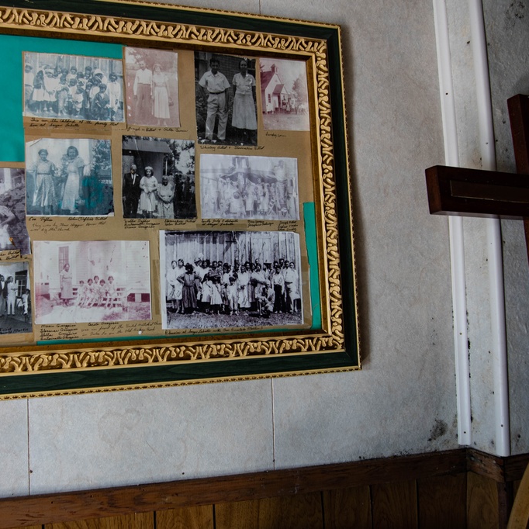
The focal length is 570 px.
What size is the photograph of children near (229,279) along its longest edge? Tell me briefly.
22.0cm, roughly.
